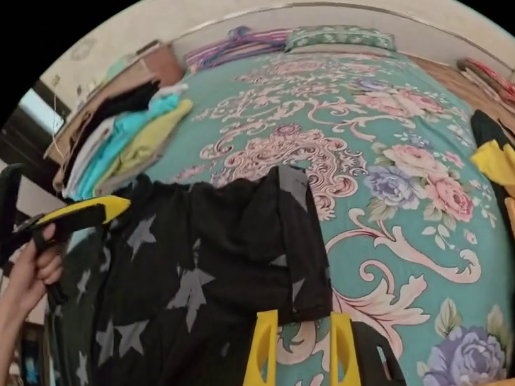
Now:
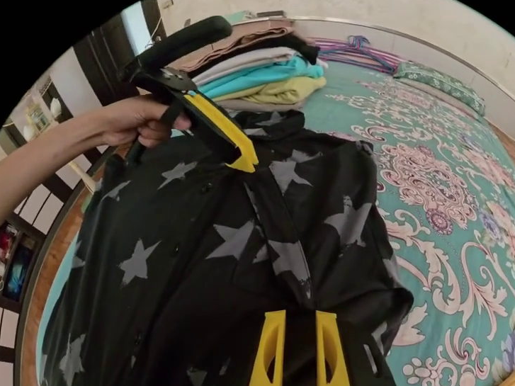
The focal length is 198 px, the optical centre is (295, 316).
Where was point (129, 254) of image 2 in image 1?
[77, 365]
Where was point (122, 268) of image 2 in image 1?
[77, 376]
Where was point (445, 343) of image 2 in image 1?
out of view
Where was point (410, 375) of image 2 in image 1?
out of view
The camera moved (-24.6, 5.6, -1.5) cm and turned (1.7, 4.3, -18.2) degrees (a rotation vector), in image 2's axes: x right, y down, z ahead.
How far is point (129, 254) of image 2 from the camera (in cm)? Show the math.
Match in image 1: (77, 365)
Lens distortion: too large to triangulate
Depth by eye ≈ 24.1 cm
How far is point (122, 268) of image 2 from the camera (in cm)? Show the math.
Match in image 1: (77, 376)
Lens distortion: too large to triangulate
Depth by eye ≈ 23.6 cm
